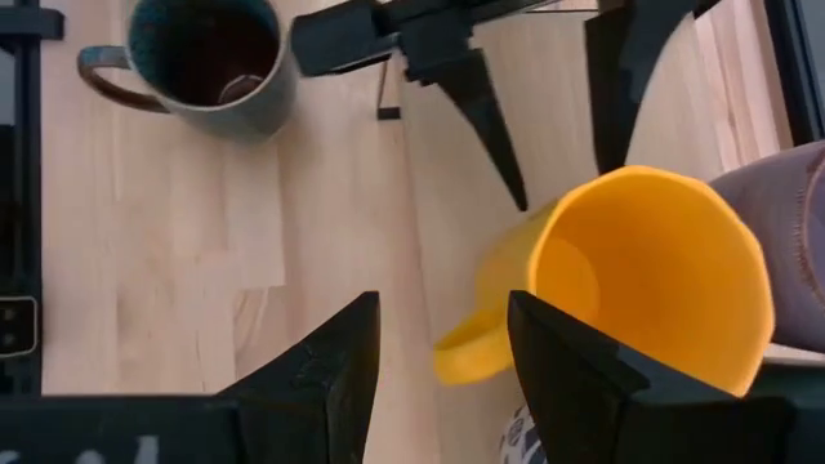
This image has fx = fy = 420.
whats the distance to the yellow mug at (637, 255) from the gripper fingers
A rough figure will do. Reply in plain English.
Measured at the fingertips, my distance to the yellow mug at (637, 255) is 13 centimeters.
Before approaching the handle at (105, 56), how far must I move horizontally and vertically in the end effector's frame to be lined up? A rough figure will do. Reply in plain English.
The in-plane displacement from the gripper axis to the handle at (105, 56) amounts to 21 centimeters left and 7 centimeters up.
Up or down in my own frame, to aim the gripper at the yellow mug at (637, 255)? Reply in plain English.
In the gripper's own frame, pointing straight at the yellow mug at (637, 255) requires the gripper to move down.
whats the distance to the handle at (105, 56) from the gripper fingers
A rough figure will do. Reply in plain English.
Measured at the fingertips, my distance to the handle at (105, 56) is 29 centimeters.
